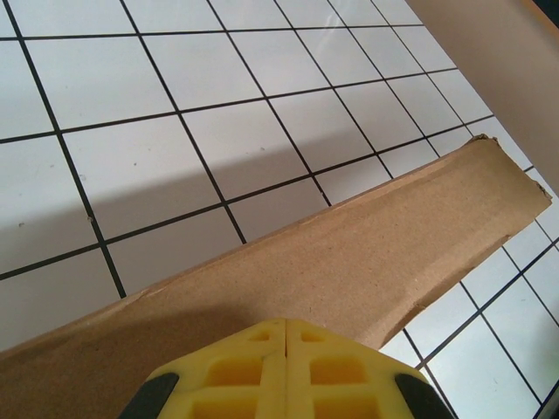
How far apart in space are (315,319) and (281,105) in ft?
1.013

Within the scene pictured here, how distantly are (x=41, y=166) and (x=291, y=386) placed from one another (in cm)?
26.9

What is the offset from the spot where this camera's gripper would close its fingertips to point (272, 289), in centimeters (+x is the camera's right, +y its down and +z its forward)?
(-0.3, -1.0, 1.3)

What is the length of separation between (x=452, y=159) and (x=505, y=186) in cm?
3.5

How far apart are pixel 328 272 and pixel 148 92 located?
0.277 metres

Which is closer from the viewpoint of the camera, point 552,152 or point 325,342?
point 325,342

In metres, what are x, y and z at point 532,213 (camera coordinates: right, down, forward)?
(0.131, 0.001, 0.176)

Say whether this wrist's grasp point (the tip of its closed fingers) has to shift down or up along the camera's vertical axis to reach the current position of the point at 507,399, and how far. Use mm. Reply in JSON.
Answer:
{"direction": "down", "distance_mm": 141}

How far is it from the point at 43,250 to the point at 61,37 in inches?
7.95

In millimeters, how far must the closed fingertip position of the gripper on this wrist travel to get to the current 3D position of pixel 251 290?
18

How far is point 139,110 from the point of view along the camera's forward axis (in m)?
0.306

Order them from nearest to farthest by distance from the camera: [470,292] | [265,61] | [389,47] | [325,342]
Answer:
[325,342] < [470,292] < [265,61] < [389,47]

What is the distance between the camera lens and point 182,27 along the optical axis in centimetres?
37.1

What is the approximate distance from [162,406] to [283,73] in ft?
1.298

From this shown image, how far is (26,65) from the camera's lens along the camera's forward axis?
0.283m

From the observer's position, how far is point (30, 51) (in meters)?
0.290

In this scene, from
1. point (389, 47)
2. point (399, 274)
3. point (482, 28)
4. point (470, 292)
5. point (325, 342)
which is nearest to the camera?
point (325, 342)

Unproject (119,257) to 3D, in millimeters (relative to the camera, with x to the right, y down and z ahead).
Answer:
(-114, 33, 246)

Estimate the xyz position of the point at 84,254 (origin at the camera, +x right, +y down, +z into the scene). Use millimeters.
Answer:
(-135, 30, 238)

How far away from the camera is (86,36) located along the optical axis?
1.045ft

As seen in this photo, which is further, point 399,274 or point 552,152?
point 552,152

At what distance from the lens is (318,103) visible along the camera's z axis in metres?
0.401

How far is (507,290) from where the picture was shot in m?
0.383

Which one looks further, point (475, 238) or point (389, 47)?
point (389, 47)

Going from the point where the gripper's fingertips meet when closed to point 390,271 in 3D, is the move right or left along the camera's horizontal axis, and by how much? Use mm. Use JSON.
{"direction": "right", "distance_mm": 39}

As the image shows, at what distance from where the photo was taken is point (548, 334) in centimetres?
37.8

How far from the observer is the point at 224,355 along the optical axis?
0.235ft
